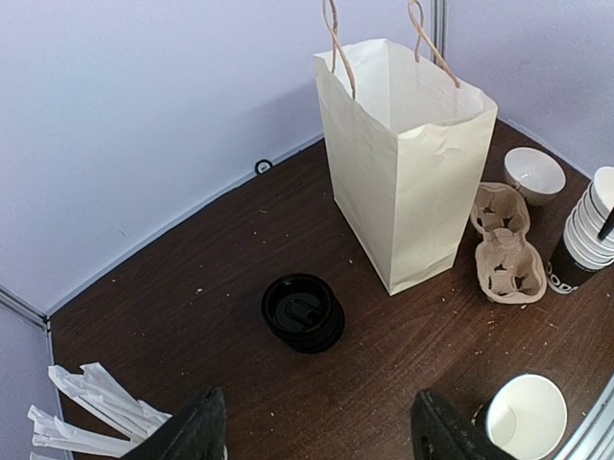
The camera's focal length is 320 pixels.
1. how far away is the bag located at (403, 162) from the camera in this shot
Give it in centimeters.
roughly 25.7 cm
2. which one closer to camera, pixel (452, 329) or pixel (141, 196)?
pixel (452, 329)
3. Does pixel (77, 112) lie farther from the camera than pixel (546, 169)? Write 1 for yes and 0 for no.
0
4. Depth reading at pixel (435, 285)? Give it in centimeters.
roughly 44.5 cm
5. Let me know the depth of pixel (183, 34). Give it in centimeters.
roughly 42.1 cm
